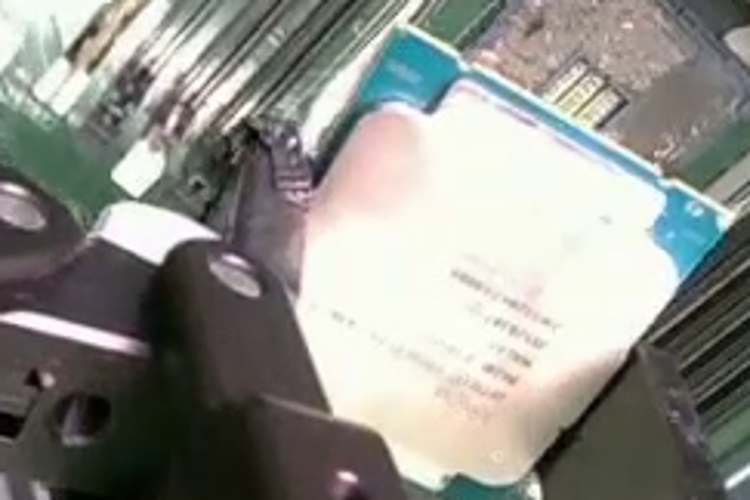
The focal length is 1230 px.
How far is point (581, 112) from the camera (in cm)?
24.3
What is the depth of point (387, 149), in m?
0.14
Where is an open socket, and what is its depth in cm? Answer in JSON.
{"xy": [631, 26], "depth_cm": 23.3}
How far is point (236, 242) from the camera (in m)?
0.13
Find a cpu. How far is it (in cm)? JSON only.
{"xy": [489, 300], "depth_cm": 14.8}
